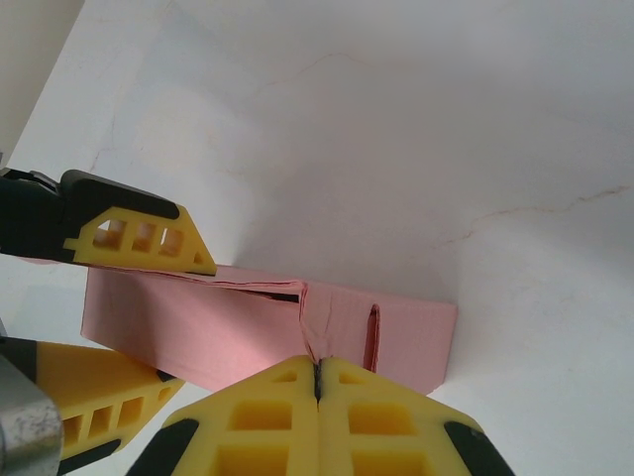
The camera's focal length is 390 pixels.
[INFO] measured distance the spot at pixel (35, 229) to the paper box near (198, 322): 0.06 m
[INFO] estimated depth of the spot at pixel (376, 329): 0.13 m
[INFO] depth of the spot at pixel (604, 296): 0.17 m
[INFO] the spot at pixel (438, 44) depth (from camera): 0.23 m
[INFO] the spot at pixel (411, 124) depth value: 0.23 m
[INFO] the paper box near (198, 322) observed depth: 0.14 m
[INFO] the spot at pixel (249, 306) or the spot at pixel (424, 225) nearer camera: The spot at pixel (249, 306)
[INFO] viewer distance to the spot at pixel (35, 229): 0.11 m
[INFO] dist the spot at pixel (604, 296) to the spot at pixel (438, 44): 0.16 m
